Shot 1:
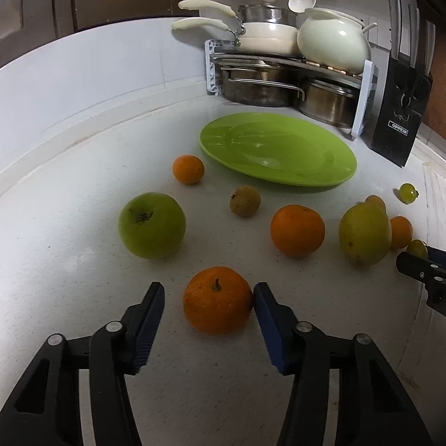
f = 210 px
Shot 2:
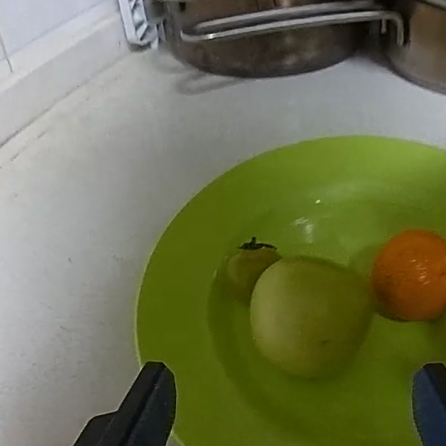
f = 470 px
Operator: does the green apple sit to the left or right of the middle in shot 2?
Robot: right
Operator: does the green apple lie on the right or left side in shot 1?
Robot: left
